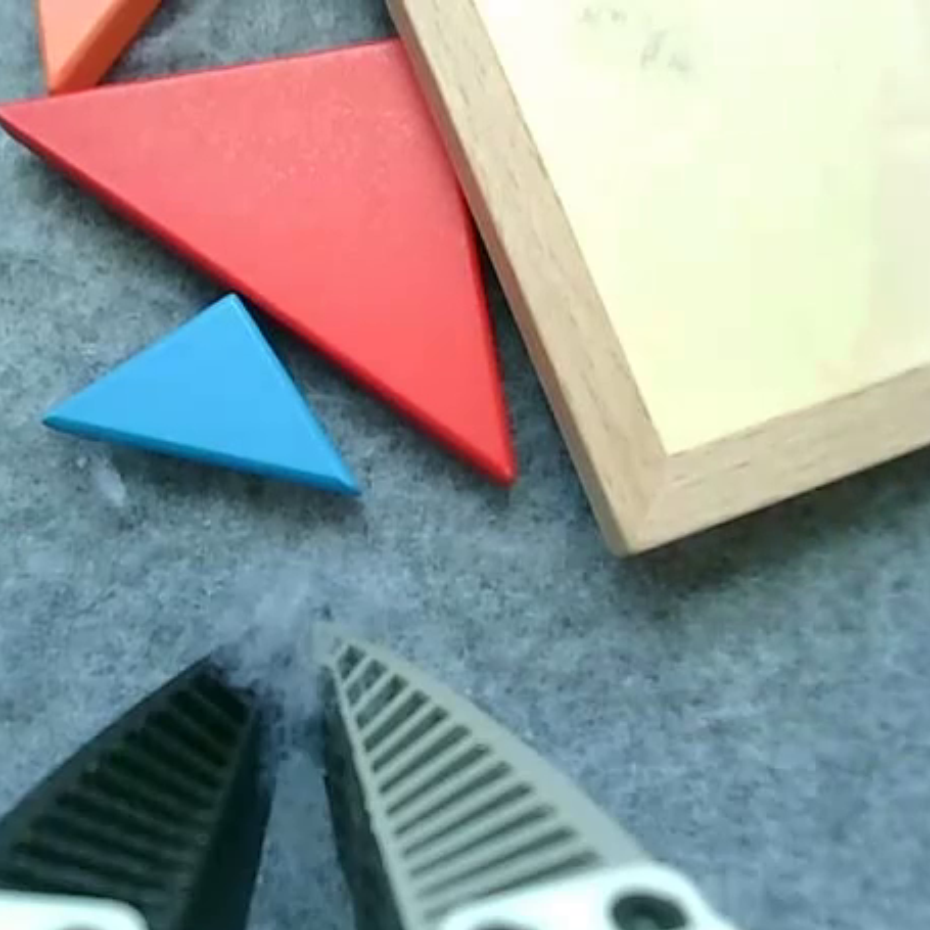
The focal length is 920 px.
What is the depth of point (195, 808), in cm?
9.6
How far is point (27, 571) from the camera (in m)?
0.142
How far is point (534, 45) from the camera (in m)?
0.136
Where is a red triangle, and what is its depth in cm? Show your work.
Pixel: (319, 207)
Edge pixels: (250, 299), (411, 73)
Size in the image = sqrt((411 - 250)**2 + (299 - 73)**2) = 277 px
Physical size ~ 4.1 cm
Depth = focal length * physical size / size in the image = 920 * 4.1 / 277 = 13.6 cm
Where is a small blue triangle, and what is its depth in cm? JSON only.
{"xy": [205, 395], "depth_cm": 13.2}
